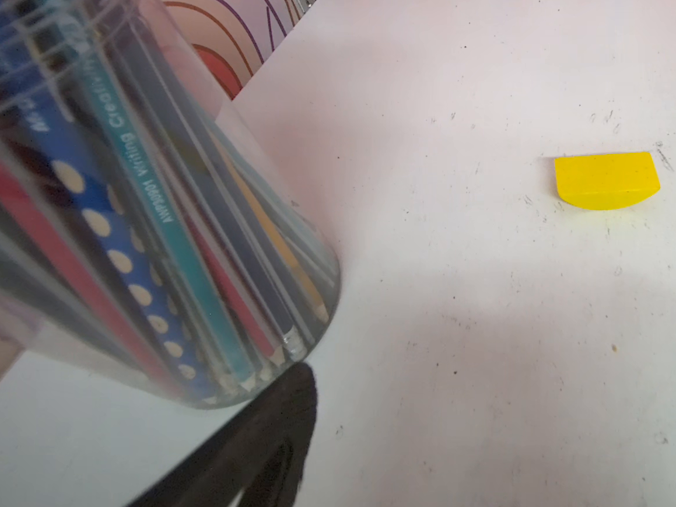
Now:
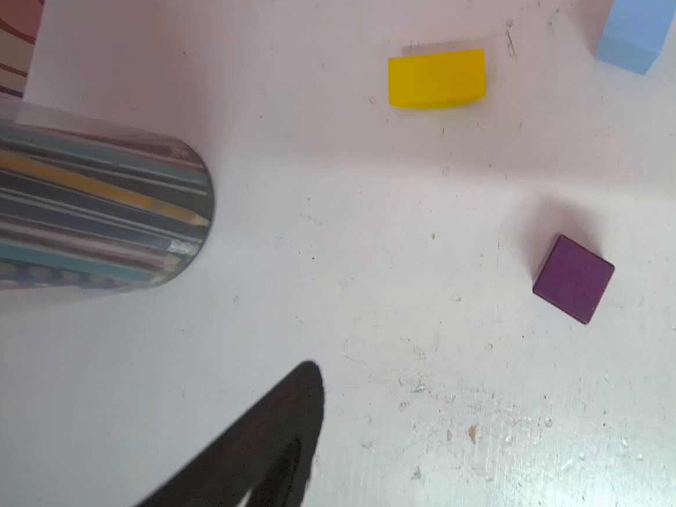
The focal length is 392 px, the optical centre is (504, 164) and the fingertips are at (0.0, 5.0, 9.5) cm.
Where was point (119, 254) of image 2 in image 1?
[247, 315]
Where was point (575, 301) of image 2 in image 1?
out of view
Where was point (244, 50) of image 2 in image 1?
[397, 158]
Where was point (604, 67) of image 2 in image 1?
out of view
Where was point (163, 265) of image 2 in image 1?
[272, 356]
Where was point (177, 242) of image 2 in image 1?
[293, 334]
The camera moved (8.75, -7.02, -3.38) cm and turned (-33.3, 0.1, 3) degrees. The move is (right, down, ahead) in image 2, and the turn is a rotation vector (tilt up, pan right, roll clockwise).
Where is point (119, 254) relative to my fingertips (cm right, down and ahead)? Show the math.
Match in image 1: (247, 315)
Lens distortion: small
With the camera's turn undone = (247, 315) rotated by (33.3, -0.1, -3) degrees = (262, 92)
Disparity in y = 92 - 254 = -162 px
Pixels from centre = 92 - 164 = -72 px
Depth = (focal length · move down - pixels from centre · move ahead) / disparity = (392 · (-7.02) - (-72) · (-3.38)) / (-162) = (-2751.84 - 243.36) / (-162) = -2995.2 / (-162) = 18.5 cm
Right of the camera ≈ -18.3 cm
Down from the camera ≈ 4.0 cm
Offset = (right, down, depth) - fingertips = (-18.3, 4.0, 18.5) - (0.0, 5.0, 9.5) = (-18.3, -1.0, 9.0) cm
Between the fingers? no
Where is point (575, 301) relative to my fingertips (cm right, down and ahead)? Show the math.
Match in image 1: out of view, so can't triangulate
Depth ≈ 17.8 cm
Right of the camera ≈ 3.2 cm
Down from the camera ≈ 5.8 cm
Offset = (right, down, depth) - fingertips = (3.2, 5.8, 17.8) - (0.0, 5.0, 9.5) = (3.2, 0.8, 8.3) cm
Between the fingers? no
